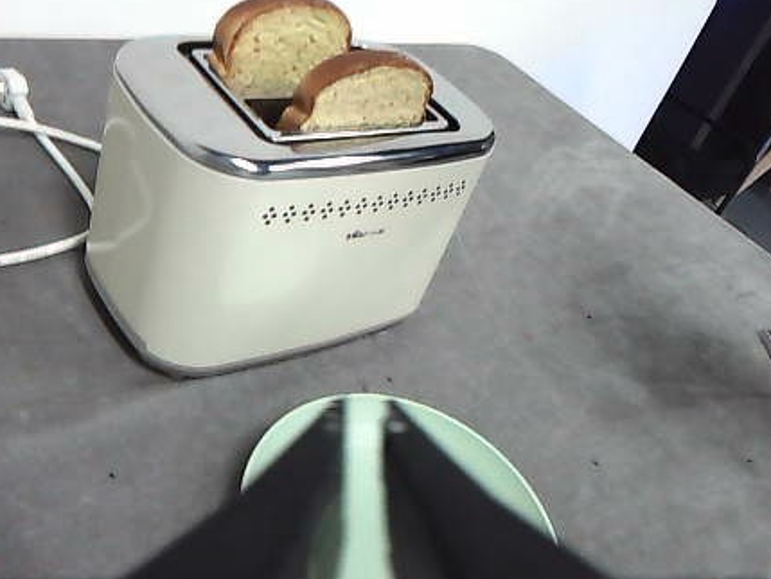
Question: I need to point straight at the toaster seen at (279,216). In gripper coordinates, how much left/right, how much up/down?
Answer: Left 4.9 cm, down 6.8 cm

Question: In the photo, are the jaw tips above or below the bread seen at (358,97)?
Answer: Below

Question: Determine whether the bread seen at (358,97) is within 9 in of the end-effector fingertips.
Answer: Nope

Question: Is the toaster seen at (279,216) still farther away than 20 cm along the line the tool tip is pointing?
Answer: Yep

